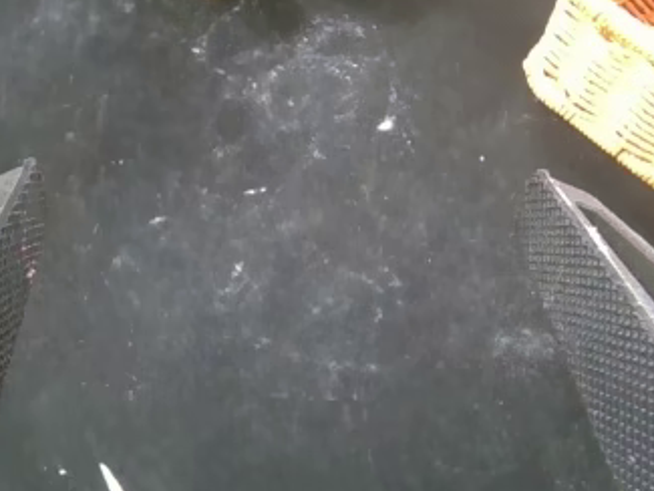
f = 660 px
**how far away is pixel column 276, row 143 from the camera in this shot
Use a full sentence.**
The distance between the lens and pixel column 276, row 143 is 33.6 cm.

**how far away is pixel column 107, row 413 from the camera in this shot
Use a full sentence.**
The distance between the lens and pixel column 107, row 413 is 28.0 cm.

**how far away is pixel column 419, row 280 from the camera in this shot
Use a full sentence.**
The distance between the lens and pixel column 419, row 280 is 30.3 cm.

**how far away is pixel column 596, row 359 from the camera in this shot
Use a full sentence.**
The distance between the lens and pixel column 596, row 359 is 11.2 cm.

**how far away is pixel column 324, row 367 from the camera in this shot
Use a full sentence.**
The distance between the lens and pixel column 324, row 367 is 28.8 cm.

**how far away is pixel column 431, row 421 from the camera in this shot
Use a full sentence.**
The distance between the lens and pixel column 431, row 421 is 27.8 cm.

